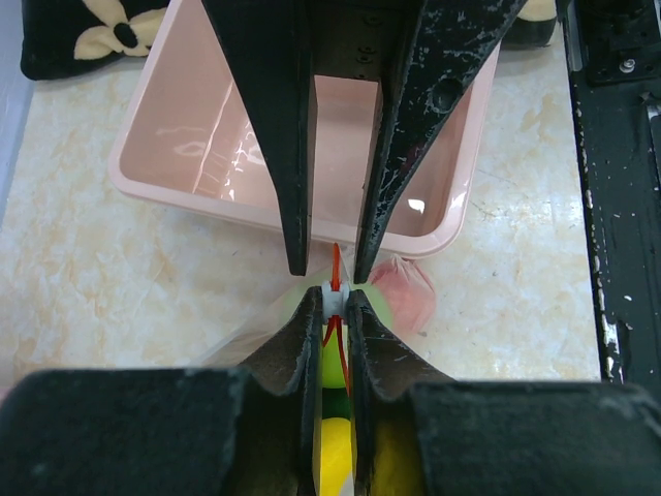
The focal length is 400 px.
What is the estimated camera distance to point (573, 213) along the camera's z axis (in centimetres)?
38.9

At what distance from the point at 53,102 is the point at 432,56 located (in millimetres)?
650

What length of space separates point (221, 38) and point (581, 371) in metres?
0.394

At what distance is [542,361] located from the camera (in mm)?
364

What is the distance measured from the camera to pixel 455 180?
0.885 feet

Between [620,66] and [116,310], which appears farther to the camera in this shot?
[116,310]

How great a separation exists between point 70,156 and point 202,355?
1.094ft

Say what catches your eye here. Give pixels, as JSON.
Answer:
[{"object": "red apple", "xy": [405, 295]}]

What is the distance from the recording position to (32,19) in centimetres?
48.0

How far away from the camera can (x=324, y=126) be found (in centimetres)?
46.3

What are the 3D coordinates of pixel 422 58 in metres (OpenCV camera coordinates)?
(0.020, -0.043, 0.092)

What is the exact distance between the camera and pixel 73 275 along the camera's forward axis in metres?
0.486

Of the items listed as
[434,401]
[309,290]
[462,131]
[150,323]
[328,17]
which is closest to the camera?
[434,401]

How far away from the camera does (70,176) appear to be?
52.4 centimetres

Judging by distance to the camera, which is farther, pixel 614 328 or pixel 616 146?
pixel 616 146

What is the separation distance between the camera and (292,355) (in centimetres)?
8.8

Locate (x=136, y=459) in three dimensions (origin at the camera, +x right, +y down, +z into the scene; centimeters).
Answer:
(-1.5, 1.6, 3.0)

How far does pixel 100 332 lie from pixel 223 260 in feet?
0.548
